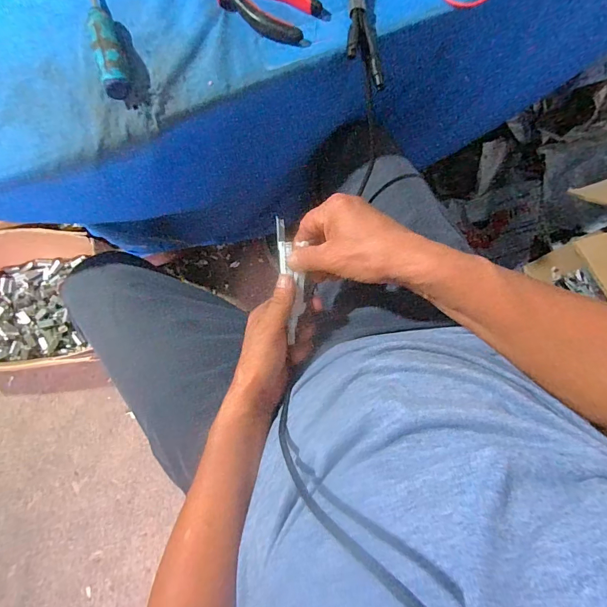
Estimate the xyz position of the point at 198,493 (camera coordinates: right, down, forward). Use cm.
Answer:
(-9.2, 16.3, 34.3)

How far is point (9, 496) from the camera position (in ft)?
2.977

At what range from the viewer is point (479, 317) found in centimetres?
32.3

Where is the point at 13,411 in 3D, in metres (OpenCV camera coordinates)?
(-0.725, 0.268, 0.940)

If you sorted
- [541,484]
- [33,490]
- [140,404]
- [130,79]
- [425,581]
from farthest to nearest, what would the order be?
[33,490]
[140,404]
[130,79]
[541,484]
[425,581]

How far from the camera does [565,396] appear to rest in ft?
1.058

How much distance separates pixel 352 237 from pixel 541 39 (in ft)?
2.246

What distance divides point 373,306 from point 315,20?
31.0 centimetres

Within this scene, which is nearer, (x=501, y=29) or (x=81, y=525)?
(x=501, y=29)

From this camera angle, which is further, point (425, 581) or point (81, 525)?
point (81, 525)

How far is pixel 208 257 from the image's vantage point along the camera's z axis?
98.3 centimetres

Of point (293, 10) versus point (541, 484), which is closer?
point (541, 484)

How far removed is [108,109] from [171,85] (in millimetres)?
68

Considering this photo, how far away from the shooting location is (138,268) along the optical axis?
1.569ft

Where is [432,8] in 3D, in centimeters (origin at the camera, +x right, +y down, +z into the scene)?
(13.5, -31.1, 39.3)

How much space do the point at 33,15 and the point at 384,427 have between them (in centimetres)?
54.1

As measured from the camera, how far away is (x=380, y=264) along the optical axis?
1.044 ft

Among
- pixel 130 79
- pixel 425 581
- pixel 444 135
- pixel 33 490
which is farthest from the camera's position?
pixel 33 490

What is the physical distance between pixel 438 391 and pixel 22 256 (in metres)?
1.072

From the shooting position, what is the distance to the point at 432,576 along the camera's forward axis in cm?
22.3

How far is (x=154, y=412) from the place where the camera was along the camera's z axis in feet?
1.412

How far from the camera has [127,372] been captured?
43.9 centimetres

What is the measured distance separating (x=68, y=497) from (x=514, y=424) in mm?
1005
